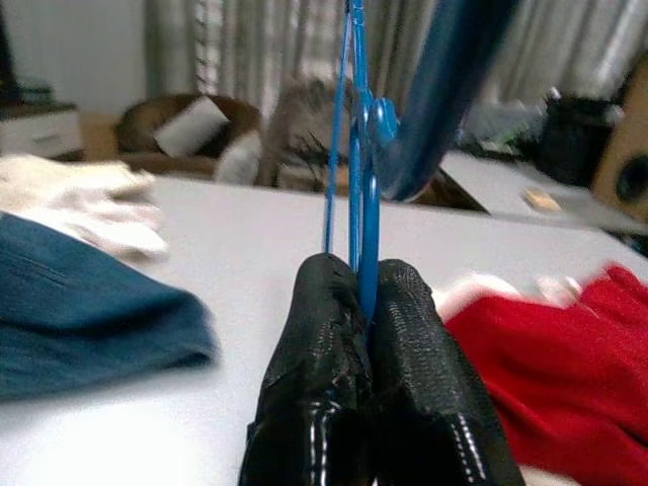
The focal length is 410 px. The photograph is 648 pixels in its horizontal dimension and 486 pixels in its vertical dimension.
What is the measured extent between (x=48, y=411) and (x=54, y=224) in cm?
23.1

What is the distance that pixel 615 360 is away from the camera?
22.6 centimetres

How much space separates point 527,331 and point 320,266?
201 millimetres

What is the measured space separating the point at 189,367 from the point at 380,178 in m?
0.323

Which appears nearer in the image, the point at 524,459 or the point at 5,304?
the point at 524,459

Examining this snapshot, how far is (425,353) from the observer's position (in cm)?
6.3

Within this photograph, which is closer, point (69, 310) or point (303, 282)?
point (303, 282)

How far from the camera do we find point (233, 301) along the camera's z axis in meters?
0.424

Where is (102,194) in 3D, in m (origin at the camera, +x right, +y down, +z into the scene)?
(-0.297, -0.060, 0.545)

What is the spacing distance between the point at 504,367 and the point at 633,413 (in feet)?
0.223

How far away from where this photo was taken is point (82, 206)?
50.1 cm

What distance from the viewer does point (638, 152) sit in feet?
2.888

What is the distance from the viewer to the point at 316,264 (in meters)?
0.085

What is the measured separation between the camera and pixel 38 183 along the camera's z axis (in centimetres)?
56.9

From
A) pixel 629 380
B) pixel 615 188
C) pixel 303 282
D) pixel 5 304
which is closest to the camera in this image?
pixel 303 282

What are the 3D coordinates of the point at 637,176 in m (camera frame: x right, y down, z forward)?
(0.690, -0.139, 0.891)

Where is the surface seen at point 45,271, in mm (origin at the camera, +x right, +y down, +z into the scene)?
(-217, 25, 316)

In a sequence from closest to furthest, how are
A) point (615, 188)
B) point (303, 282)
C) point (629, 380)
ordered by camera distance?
point (303, 282) → point (629, 380) → point (615, 188)

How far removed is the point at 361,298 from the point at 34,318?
33.2cm

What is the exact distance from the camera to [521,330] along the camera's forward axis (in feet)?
0.784

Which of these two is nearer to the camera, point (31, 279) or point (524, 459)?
point (524, 459)

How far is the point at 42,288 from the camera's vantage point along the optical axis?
12.37 inches

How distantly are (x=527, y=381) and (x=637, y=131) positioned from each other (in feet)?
3.008
